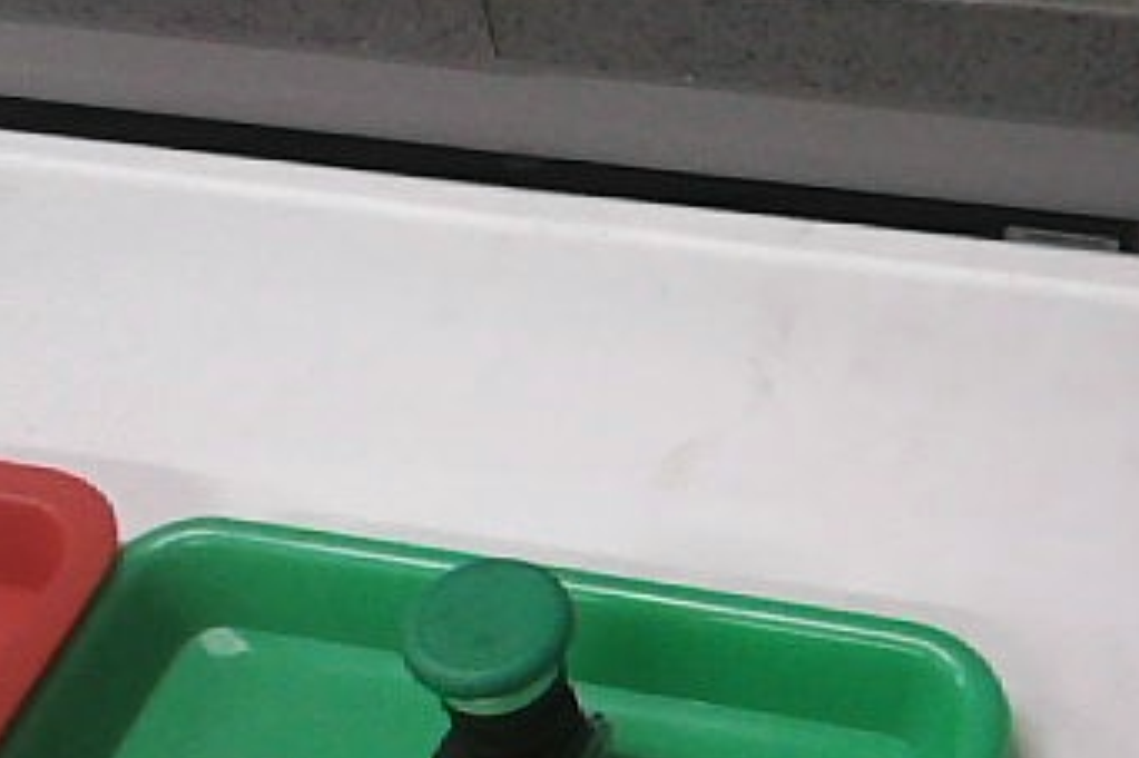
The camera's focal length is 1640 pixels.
Tell me the width of the green button in the real world. (in metres) Tell me briefly.
roughly 0.036 m
What's the depth of the green button in this frame in metres? Tell me briefly.
Depth: 0.365 m.
